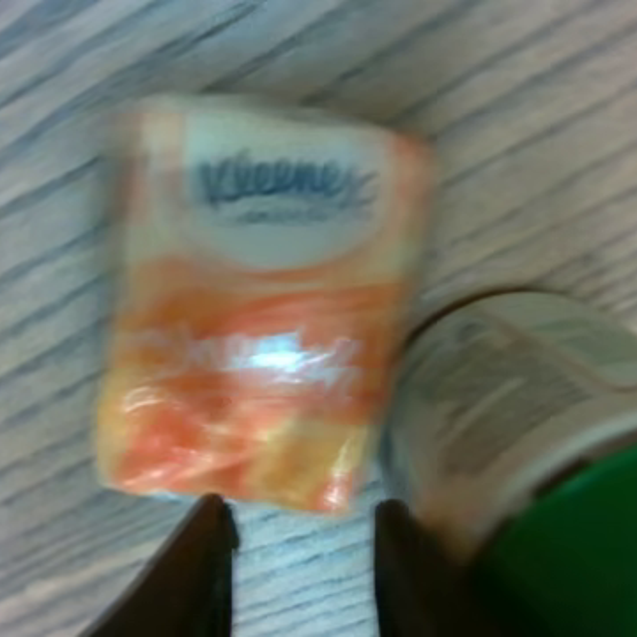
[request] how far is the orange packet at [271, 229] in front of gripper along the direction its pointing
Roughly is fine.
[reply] I'd say 2 centimeters.
